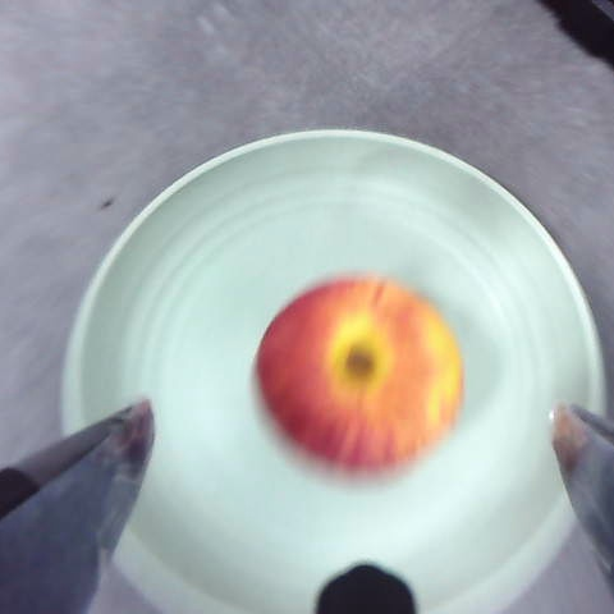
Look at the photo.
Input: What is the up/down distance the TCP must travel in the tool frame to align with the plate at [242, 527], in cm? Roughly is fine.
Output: 10 centimetres down
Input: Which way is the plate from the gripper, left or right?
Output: left
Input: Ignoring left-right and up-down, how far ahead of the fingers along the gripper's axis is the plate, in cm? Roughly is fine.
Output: 7 centimetres
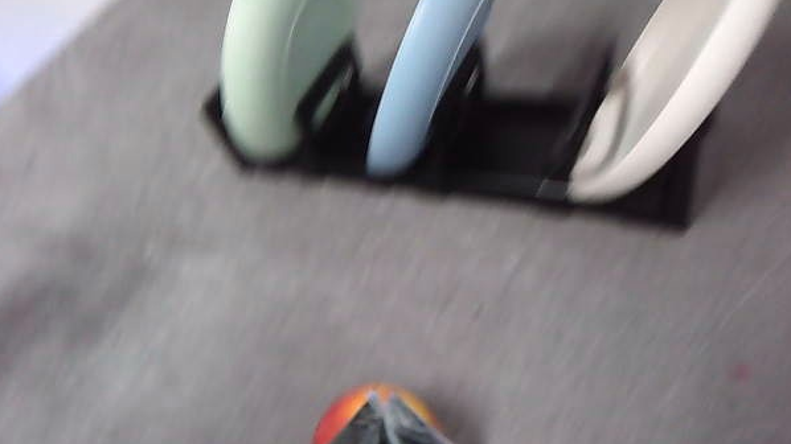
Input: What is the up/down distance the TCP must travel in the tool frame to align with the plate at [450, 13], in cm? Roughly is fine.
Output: 10 centimetres up
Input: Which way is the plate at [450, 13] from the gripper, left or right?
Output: right
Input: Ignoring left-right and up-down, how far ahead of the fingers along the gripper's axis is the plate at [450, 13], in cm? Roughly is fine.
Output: 27 centimetres
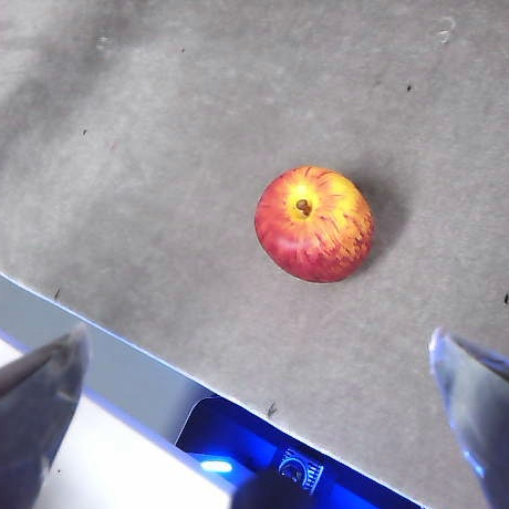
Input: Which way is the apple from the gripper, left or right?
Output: right
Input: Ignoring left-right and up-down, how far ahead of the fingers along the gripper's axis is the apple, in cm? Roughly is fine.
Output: 17 centimetres
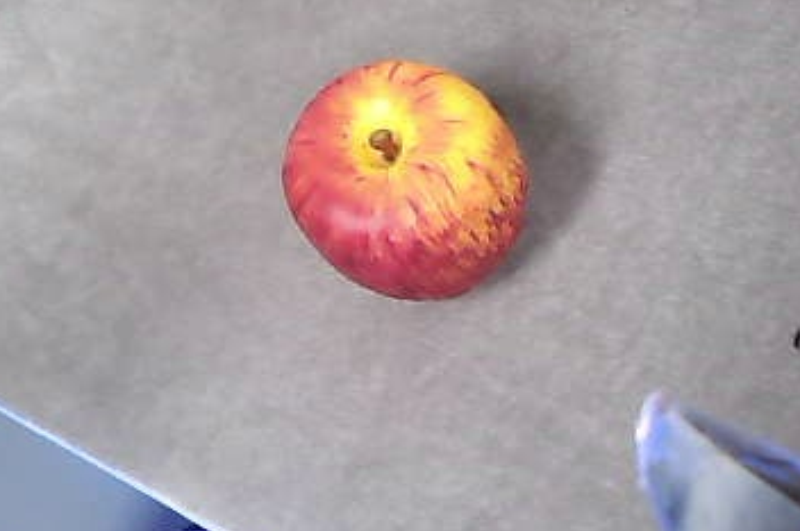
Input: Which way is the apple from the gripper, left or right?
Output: right
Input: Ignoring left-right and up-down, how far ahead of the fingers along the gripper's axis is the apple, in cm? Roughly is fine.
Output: 17 centimetres
